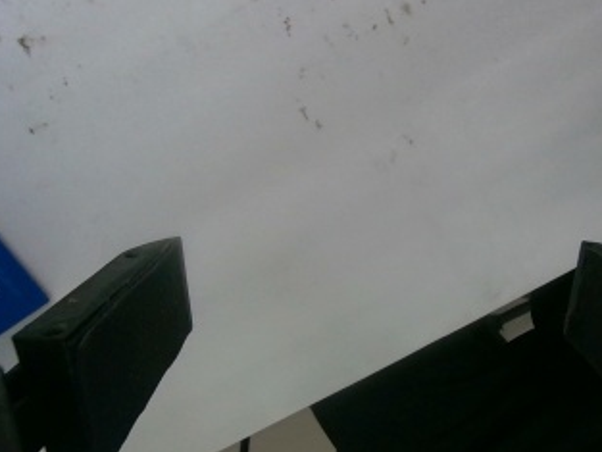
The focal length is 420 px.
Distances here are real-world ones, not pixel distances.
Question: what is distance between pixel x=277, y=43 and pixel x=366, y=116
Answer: 6.0 centimetres

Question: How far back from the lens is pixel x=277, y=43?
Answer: 22.1 centimetres

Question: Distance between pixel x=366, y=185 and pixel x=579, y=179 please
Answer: 13.1 centimetres

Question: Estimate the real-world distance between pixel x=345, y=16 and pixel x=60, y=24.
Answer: 14.4 centimetres

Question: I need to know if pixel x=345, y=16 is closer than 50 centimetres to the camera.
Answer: yes

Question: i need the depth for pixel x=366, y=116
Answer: 23.0 centimetres

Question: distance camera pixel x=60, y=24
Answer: 21.9 centimetres

